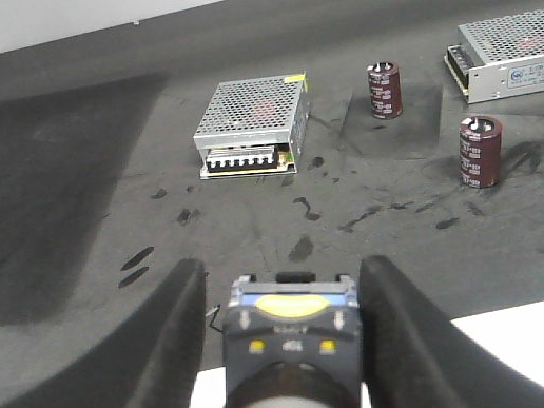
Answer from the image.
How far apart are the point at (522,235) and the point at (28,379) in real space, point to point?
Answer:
36.4cm
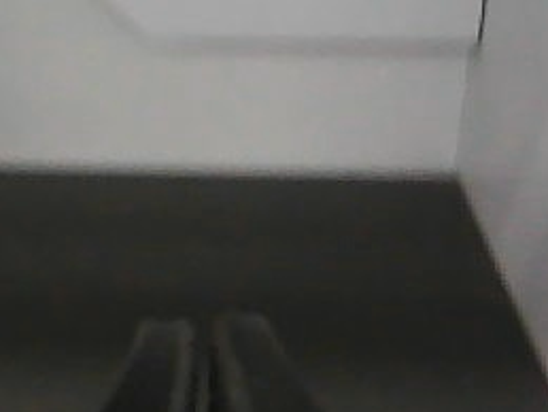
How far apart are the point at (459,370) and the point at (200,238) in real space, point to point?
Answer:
23.7cm
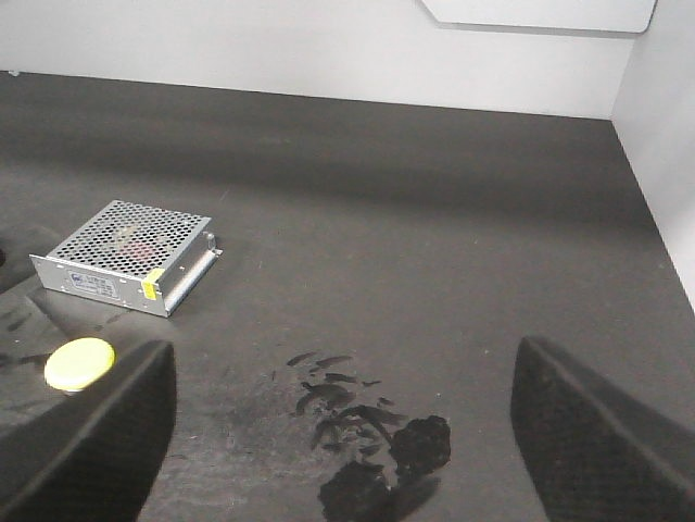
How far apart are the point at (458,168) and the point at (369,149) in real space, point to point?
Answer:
12.2cm
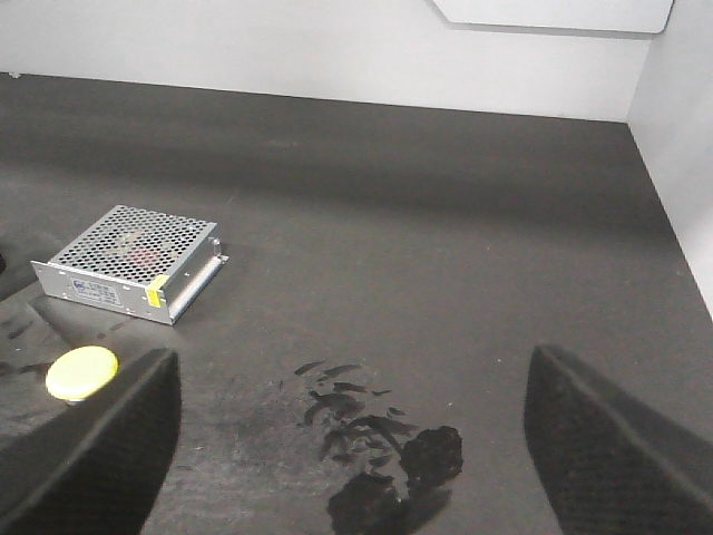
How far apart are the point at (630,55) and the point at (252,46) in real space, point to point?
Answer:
53.8cm
